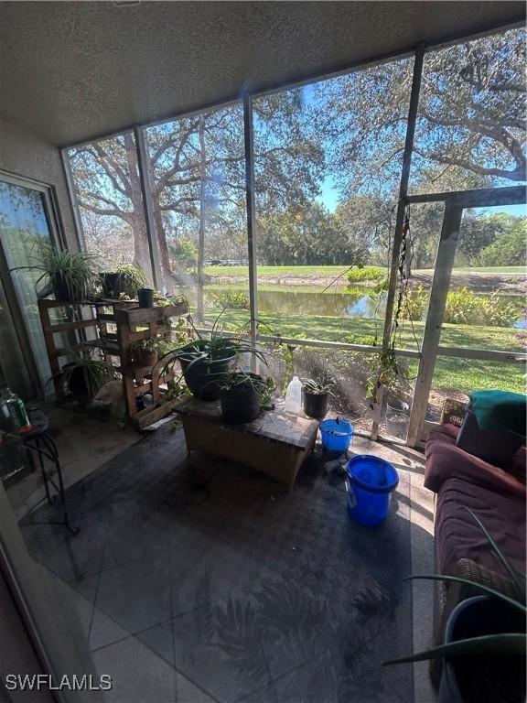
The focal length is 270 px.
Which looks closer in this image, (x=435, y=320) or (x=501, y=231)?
(x=501, y=231)

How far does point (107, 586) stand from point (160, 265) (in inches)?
90.6

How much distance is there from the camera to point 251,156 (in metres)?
2.01

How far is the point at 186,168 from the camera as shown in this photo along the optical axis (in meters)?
2.24

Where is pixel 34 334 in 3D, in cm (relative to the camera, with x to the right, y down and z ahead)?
(-217, -16, 260)

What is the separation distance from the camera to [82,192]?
272 centimetres

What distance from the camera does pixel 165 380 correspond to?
2482 millimetres

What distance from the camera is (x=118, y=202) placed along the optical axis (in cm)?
251

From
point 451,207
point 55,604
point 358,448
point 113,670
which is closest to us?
point 55,604

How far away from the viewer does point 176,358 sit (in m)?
1.85

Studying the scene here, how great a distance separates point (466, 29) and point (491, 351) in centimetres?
165

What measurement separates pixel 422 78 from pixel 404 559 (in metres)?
2.50

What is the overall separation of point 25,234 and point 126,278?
1084mm

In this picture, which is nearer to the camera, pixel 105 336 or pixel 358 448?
pixel 358 448

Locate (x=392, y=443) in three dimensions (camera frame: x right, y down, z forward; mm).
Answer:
(961, 682, 2037)

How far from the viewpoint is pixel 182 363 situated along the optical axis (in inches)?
70.5

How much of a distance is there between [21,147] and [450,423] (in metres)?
3.90

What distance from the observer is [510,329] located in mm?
1493

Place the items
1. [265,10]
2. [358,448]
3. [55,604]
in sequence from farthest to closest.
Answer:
1. [358,448]
2. [265,10]
3. [55,604]

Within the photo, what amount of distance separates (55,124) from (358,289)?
9.16ft

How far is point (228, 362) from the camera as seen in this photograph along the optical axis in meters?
1.70

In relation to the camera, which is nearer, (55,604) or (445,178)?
(55,604)

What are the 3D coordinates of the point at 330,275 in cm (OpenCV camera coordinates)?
(49, -54, 198)
